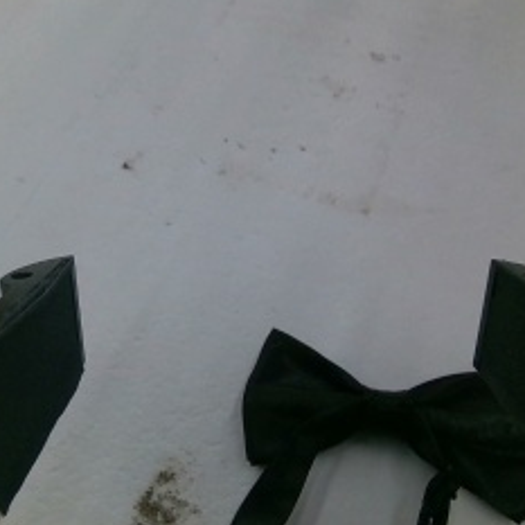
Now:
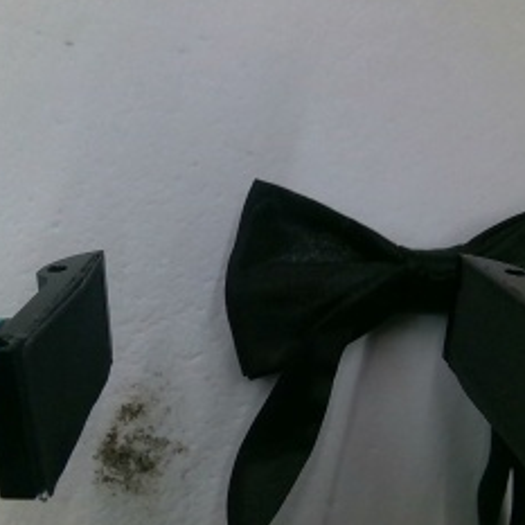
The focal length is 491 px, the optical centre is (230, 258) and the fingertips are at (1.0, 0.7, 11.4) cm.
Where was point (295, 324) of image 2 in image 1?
[288, 431]
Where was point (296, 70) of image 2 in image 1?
[312, 261]
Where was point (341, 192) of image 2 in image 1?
[330, 344]
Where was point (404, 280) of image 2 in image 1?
[360, 407]
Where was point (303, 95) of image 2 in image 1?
[314, 277]
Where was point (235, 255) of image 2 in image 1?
[253, 375]
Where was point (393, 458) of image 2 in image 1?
out of view
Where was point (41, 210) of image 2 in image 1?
[130, 328]
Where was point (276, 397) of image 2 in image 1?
[264, 479]
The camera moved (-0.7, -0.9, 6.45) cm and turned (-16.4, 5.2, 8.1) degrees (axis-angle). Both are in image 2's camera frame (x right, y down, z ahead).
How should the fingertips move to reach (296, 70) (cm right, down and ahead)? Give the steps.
In image 1: (312, 261)
Lens distortion: small
With the camera's turn undone = (312, 261) rotated by (16.4, -5.2, -8.1) degrees = (259, 109)
Disparity in y = 109 − 70 = 39 px
Pixels from centre = 109 − 258 = -149 px
Depth = (focal length × move down − pixels from centre × move ahead) / disparity = (491 × (-0.9) − (-149) × 6.45) / 39 = (-441.9 − (-961.05)) / 39 = 519.15 / 39 = 13.3 cm
Right of the camera = (x − centre x) × depth / focal length = (296 − 230) × 13.3 / 491 = 1.8 cm
Down from the camera = (y − centre y) × depth / focal length = (70 − 258) × 13.3 / 491 = -5.1 cm
Offset = (right, down, depth) − fingertips = (1.8, -5.1, 13.3) − (1.0, 0.7, 11.4) = (0.8, -5.8, 1.9) cm
If I closed now, would that point be between the fingertips? no
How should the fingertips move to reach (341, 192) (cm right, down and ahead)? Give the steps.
In image 1: (330, 344)
Lens distortion: small
With the camera's turn undone = (330, 344) rotated by (16.4, -5.2, -8.1) degrees = (285, 191)
Disparity in x = 285 − 341 = -56 px
Pixels from centre = 285 − 230 = 55 px
Depth = (focal length × move right − pixels from centre × move ahead) / disparity = (491 × (-0.7) − 55 × 6.45) / (-56) = (-343.7 − 354.75) / (-56) = -698.45 / (-56) = 12.5 cm
Right of the camera = (x − centre x) × depth / focal length = (341 − 230) × 12.5 / 491 = 2.8 cm
Down from the camera = (y − centre y) × depth / focal length = (192 − 258) × 12.5 / 491 = -1.7 cm
Offset = (right, down, depth) − fingertips = (2.8, -1.7, 12.5) − (1.0, 0.7, 11.4) = (1.8, -2.4, 1.1) cm
If I closed now, would that point be between the fingertips? no
